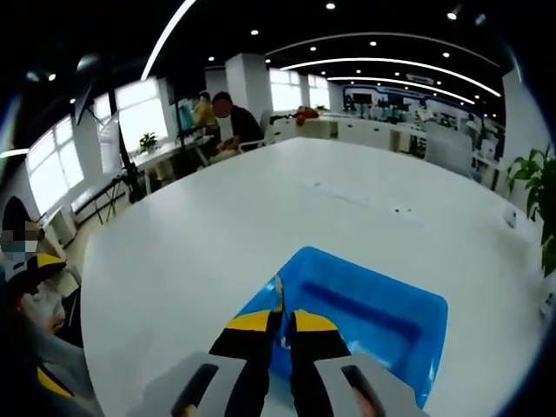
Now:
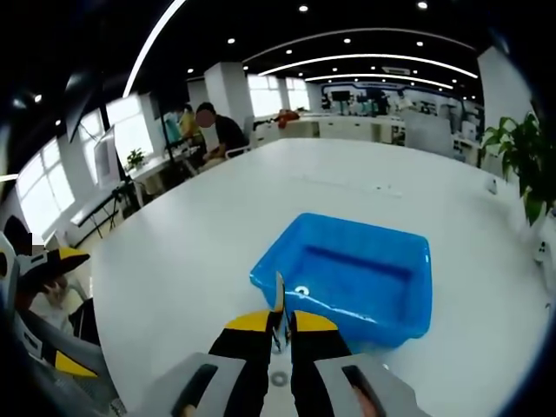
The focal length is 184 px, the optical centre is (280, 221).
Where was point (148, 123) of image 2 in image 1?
[164, 108]
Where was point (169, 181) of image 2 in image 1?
[180, 168]
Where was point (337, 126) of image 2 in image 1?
[356, 129]
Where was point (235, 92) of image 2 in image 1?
[255, 84]
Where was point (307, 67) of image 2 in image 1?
[330, 66]
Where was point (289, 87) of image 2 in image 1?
[311, 84]
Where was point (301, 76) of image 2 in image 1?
[323, 74]
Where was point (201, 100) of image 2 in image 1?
[218, 89]
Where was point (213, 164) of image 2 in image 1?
[224, 157]
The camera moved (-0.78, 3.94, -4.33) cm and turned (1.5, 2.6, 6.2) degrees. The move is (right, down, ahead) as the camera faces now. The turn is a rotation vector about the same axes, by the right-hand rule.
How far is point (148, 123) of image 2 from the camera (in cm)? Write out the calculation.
Match in image 1: (164, 108)
Lens distortion: too large to triangulate
Depth: about 292.3 cm
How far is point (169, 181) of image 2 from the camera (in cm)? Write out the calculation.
Match in image 1: (180, 168)
Lens distortion: too large to triangulate
Depth: about 224.7 cm
